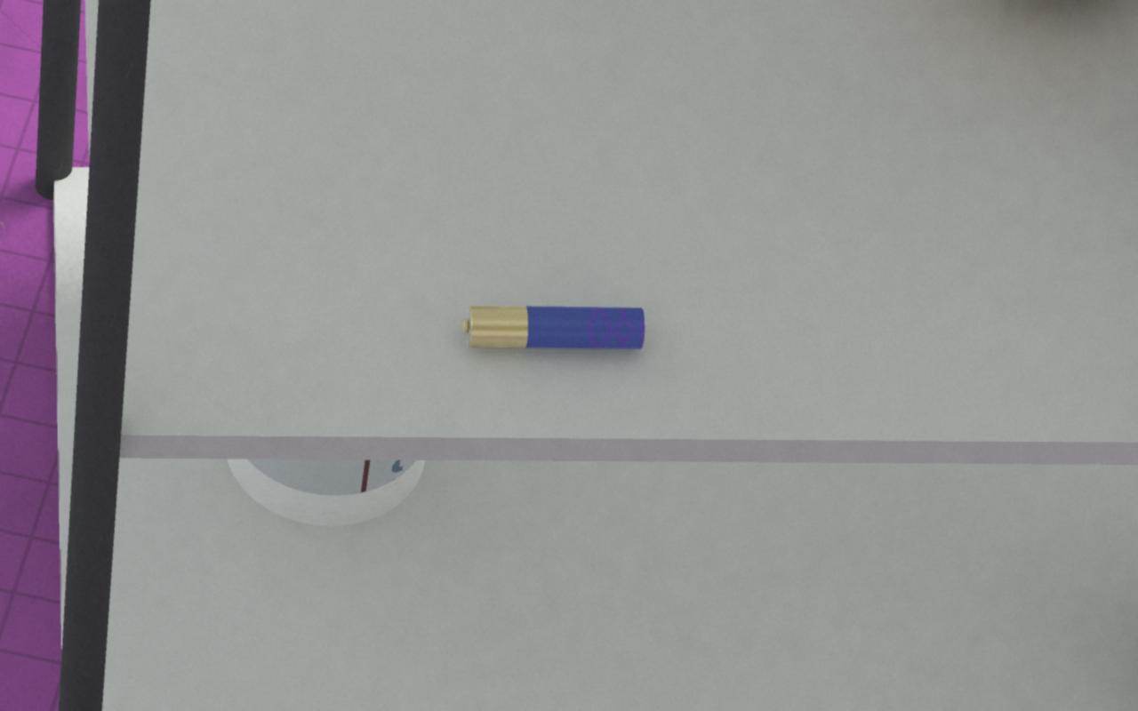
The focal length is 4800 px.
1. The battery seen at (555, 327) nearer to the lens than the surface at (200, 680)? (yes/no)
yes
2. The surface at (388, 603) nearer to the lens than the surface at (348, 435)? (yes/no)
no
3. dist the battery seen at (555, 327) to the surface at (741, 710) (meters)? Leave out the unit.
0.24
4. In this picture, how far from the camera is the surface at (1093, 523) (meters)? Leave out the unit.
1.46
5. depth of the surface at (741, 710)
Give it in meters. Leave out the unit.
1.40
